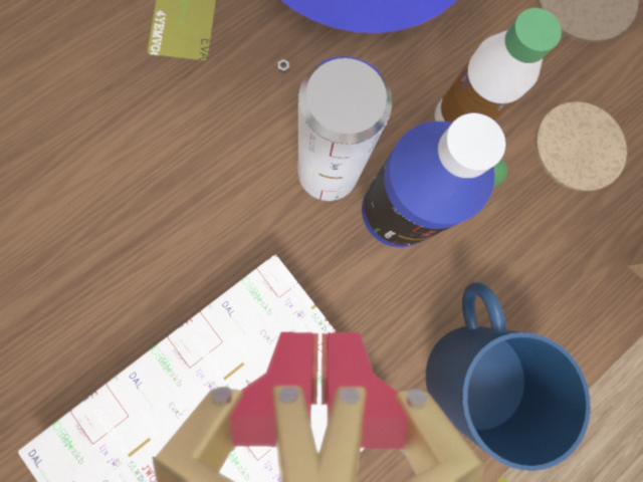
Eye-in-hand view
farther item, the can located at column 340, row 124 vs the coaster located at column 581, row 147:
the coaster
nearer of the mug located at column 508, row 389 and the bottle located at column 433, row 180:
the bottle
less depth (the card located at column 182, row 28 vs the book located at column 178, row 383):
the book
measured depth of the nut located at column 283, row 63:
361 millimetres
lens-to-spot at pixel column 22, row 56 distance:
348 millimetres
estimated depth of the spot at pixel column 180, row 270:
329 millimetres
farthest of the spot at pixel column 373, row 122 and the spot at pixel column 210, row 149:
the spot at pixel column 210, row 149
